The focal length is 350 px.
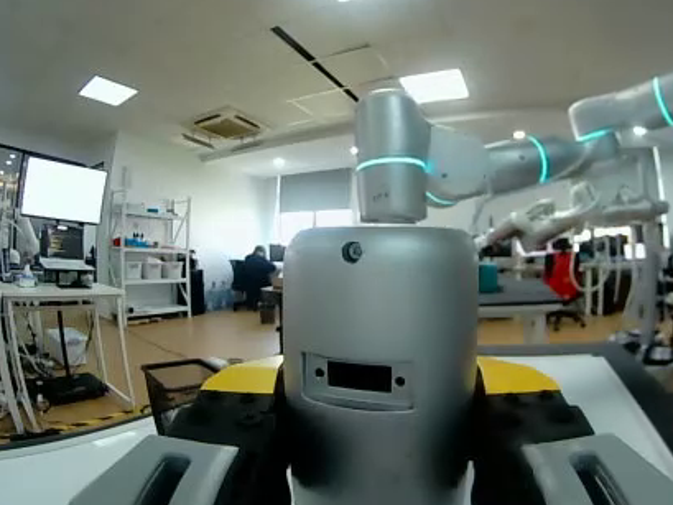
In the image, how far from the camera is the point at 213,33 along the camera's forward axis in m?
2.214

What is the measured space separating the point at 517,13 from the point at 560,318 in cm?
354.9

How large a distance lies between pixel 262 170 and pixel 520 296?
4938mm

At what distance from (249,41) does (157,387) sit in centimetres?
281.2

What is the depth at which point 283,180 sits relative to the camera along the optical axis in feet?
19.269

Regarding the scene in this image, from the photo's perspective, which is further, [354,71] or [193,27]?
[354,71]

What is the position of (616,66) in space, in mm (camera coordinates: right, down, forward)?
(2534, -1664, 2077)

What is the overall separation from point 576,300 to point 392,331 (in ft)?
15.401

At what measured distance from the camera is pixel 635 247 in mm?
1592

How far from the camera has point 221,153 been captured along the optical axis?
505.3 cm

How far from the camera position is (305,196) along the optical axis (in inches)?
224.51

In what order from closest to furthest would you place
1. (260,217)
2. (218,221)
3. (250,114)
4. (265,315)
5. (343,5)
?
(343,5) → (250,114) → (265,315) → (218,221) → (260,217)

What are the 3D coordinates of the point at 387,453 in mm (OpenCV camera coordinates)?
(11, 50, 76)

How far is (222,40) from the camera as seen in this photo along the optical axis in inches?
91.08

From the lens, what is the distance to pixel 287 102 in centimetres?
355.8

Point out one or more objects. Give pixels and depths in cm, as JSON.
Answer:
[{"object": "probe", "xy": [379, 364], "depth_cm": 7.8}]

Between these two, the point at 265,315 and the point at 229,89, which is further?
the point at 265,315

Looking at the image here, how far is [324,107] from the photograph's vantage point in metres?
3.738
